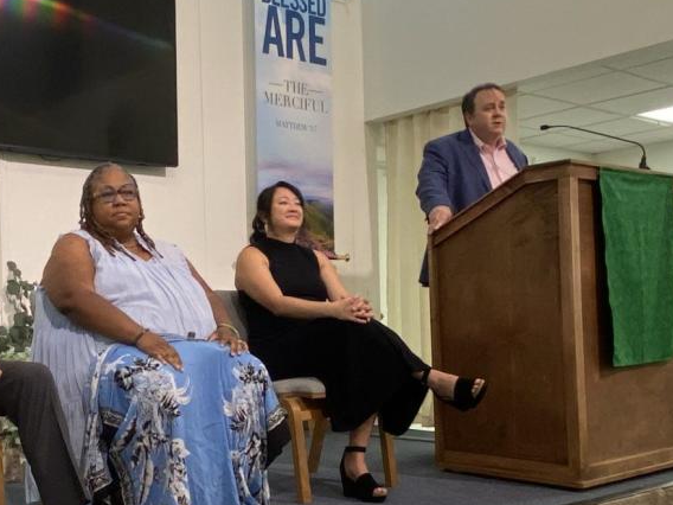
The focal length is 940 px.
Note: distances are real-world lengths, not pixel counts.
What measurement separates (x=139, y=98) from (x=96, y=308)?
270 cm

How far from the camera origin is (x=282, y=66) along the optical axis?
5.54 meters

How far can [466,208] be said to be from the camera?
3241 millimetres

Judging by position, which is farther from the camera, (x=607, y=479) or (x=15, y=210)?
(x=15, y=210)

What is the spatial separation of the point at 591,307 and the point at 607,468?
1.65 feet

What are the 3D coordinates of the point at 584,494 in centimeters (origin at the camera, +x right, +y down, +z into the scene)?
(73, 72, 283)

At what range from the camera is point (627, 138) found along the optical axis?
6.91 meters

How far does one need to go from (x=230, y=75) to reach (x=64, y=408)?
3.35 meters

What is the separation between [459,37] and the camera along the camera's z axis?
5620mm

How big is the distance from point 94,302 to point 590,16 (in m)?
3.53

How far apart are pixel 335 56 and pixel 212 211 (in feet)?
4.72

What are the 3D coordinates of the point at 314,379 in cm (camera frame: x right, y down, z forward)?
(-7, 40, 292)

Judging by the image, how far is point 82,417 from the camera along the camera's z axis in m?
2.25

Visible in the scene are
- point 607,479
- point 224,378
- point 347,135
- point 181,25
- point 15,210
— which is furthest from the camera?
point 347,135

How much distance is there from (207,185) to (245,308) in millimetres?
2184

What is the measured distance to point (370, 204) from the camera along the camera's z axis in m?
6.09

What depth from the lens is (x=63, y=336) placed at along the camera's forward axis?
7.70ft

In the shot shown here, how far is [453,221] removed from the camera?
3.26 metres

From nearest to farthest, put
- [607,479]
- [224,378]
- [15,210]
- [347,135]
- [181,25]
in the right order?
[224,378] < [607,479] < [15,210] < [181,25] < [347,135]

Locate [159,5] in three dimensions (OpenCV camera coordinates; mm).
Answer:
(-927, -1281, 4933)

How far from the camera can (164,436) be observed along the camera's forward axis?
7.21 feet

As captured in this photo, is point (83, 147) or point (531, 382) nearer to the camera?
point (531, 382)

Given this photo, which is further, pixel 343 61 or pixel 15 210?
pixel 343 61
